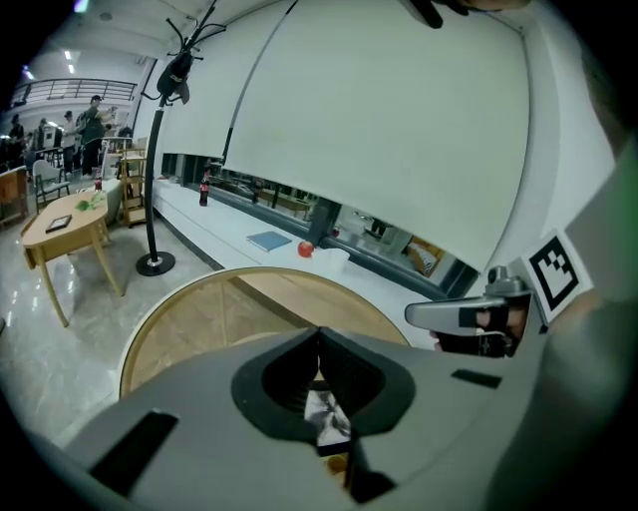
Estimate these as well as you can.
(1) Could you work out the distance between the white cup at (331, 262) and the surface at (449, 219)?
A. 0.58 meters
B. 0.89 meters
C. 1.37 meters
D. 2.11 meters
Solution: A
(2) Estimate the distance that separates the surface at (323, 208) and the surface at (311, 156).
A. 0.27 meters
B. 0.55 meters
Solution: A
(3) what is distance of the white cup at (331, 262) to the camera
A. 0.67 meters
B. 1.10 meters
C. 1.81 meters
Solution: A
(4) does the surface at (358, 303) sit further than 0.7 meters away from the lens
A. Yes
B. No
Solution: B
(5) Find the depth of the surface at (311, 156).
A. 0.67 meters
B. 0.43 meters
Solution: A
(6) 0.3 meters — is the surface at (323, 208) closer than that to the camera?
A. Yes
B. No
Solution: B
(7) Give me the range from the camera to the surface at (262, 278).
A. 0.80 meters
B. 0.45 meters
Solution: B
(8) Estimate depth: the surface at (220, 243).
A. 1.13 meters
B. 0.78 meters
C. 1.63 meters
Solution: B
